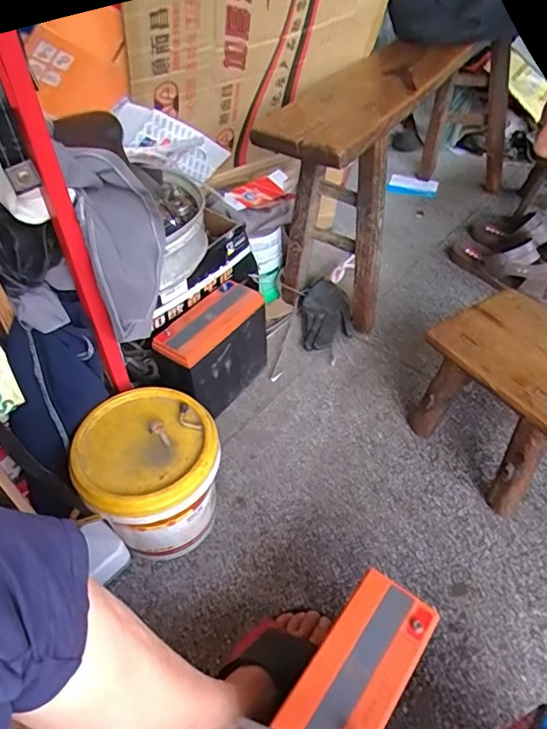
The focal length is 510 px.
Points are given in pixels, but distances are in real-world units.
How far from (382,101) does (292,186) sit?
0.711ft

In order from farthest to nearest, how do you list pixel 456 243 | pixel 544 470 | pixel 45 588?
pixel 456 243 → pixel 544 470 → pixel 45 588

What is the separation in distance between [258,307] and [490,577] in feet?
1.647

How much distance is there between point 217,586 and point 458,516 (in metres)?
0.349

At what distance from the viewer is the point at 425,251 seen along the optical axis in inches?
48.63

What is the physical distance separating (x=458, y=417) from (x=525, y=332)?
0.650 ft

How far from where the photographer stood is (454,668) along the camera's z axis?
0.592 m

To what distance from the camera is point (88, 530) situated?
648mm

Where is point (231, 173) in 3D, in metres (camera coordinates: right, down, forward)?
(-0.085, -0.384, 1.033)

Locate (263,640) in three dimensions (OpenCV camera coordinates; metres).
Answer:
(-0.011, 0.306, 0.569)

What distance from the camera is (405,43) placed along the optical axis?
43.86 inches

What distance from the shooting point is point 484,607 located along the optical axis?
0.641 metres

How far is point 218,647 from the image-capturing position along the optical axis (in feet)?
2.024

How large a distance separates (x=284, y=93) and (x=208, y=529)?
2.507 ft

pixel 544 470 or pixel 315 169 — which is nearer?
pixel 544 470

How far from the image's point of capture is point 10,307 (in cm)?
55.9

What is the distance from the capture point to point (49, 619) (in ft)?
0.970

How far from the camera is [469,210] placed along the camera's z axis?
1395 mm

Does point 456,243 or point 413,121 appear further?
point 413,121

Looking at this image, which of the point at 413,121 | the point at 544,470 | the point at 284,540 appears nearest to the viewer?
the point at 284,540

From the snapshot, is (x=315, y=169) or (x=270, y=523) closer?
(x=270, y=523)

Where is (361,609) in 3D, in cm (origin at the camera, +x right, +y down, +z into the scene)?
(8.3, 23.0, 48.1)

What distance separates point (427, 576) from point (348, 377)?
1.189 ft
